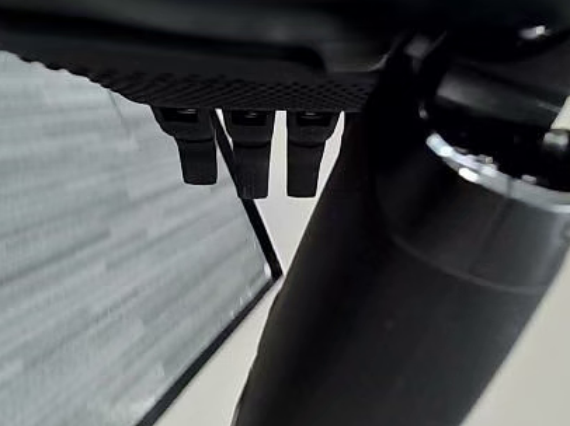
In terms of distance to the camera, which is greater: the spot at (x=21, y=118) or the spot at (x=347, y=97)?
The spot at (x=21, y=118)
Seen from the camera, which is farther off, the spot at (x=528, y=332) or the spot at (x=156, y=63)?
The spot at (x=528, y=332)
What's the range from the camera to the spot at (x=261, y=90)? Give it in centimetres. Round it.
7 cm
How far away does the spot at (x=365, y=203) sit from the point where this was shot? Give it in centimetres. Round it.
6 cm
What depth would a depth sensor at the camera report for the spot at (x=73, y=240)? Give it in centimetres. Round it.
79 cm
